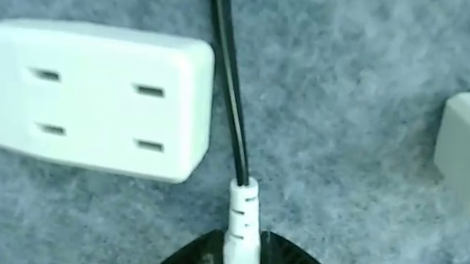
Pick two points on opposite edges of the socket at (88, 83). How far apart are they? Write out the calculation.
Real size ≈ 3.3 cm
Endpoints: (76, 166), (97, 24)
Size in the image = √((97 - 76)² + (166 - 24)²) = 144 px
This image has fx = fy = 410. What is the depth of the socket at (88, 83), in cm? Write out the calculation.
Distance from the camera = focal length × real size / size in the image = 410 × 3.3 / 144 = 9.4 cm
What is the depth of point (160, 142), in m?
0.091
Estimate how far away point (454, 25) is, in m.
0.102
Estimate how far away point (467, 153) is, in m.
0.094
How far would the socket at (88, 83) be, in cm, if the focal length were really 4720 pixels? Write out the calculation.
Distance from the camera = focal length × real size / size in the image = 4720 × 3.3 / 144 = 108.2 cm
